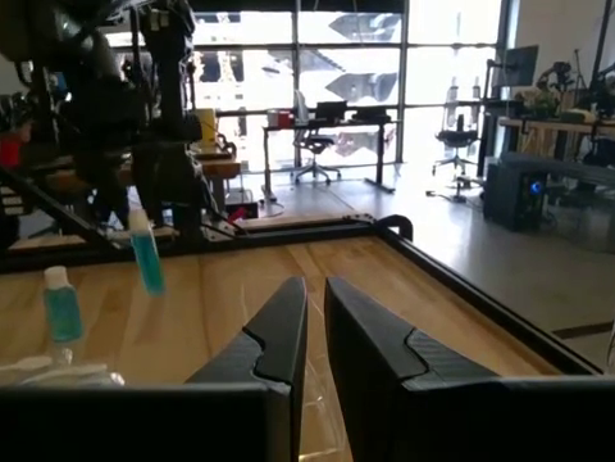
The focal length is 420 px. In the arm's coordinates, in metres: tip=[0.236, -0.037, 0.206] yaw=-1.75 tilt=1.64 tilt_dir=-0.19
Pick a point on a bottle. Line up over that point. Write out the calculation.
Bottle: pixel (144, 243)
Spot straight below the gripper: below the image
Error right in the image ≈ -0.162 m
Error up in the image ≈ 0.323 m
Image right, in the arm's axes = (cos(yaw), sin(yaw)) = (cos(-1.75), sin(-1.75)) = (-0.178, -0.984)
Image up, in the arm's axes = (-sin(yaw), cos(yaw)) = (0.984, -0.178)
Move = error right * image right + error up * image up = -0.162 * (-0.178, -0.984) + 0.323 * (0.984, -0.178) = (0.347, 0.102) m
New position = tip + move = (0.236, -0.037) + (0.347, 0.102) = (0.583, 0.065) m
Distance to move = sqrt(0.347^2 + 0.102^2) = 0.362 m
Already lined up (within 0.02 m)? 0.362 >= 0.02, so no
